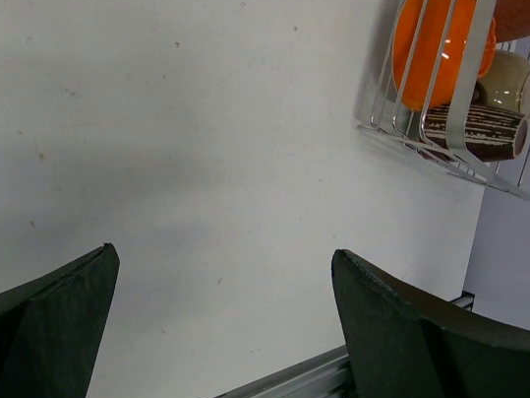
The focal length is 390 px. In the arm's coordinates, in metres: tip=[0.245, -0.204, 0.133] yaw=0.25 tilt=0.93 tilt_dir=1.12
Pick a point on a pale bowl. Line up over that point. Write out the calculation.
Pale bowl: pixel (515, 80)
Spot straight below the gripper: (103, 204)
Offset right in the picture ~ 0.423 m
Offset up in the picture ~ 0.100 m
Picture right, in the arm's axes = (cos(yaw), sin(yaw)) = (cos(0.25), sin(0.25)) = (0.969, 0.247)
Picture up, in the arm's axes = (-sin(yaw), cos(yaw)) = (-0.247, 0.969)
Move = offset right * picture right + offset up * picture up = 0.423 * (0.969, 0.247) + 0.100 * (-0.247, 0.969) = (0.385, 0.201) m
New position = tip + move = (0.245, -0.204) + (0.385, 0.201) = (0.630, -0.003) m
Length of the move = sqrt(0.385**2 + 0.201**2) = 0.434 m
Lined up to begin with (within 0.02 m)? 0.434 >= 0.02, so no
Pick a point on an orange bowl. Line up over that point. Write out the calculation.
Orange bowl: pixel (437, 44)
Spot straight below the gripper: (103, 204)
Offset right in the picture ~ 0.272 m
Offset up in the picture ~ 0.119 m
Picture right, in the arm's axes = (cos(yaw), sin(yaw)) = (cos(0.25), sin(0.25)) = (0.969, 0.247)
Picture up, in the arm's axes = (-sin(yaw), cos(yaw)) = (-0.247, 0.969)
Move = offset right * picture right + offset up * picture up = 0.272 * (0.969, 0.247) + 0.119 * (-0.247, 0.969) = (0.234, 0.182) m
New position = tip + move = (0.245, -0.204) + (0.234, 0.182) = (0.479, -0.022) m
Length of the move = sqrt(0.234**2 + 0.182**2) = 0.296 m
Lined up to begin with (within 0.02 m)? 0.296 >= 0.02, so no
